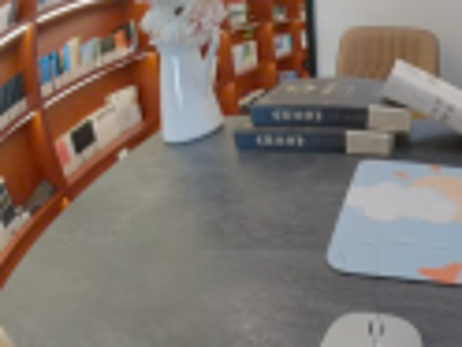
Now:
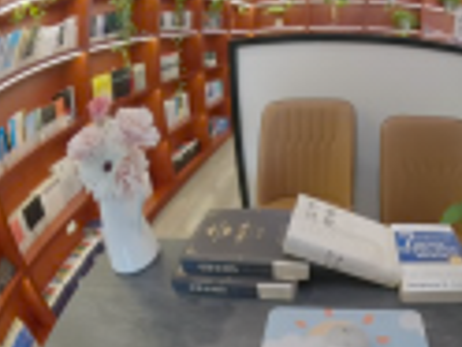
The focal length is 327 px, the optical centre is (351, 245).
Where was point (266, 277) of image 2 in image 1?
[357, 126]
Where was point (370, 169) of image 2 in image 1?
hidden
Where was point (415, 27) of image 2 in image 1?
out of view
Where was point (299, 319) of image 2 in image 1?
[398, 170]
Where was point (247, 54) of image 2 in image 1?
out of view
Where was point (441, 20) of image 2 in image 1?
out of view
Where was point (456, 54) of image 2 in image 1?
out of view
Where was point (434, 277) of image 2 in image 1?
out of view
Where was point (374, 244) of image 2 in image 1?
out of view
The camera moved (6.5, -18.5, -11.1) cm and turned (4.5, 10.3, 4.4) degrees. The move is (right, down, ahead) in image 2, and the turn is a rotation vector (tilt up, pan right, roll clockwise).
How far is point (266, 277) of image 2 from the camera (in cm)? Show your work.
Match in image 1: (357, 126)
Lens distortion: too large to triangulate
Depth ≈ 55.1 cm
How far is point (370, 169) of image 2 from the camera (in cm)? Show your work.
Match in image 1: hidden, so can't triangulate
Depth ≈ 157.4 cm
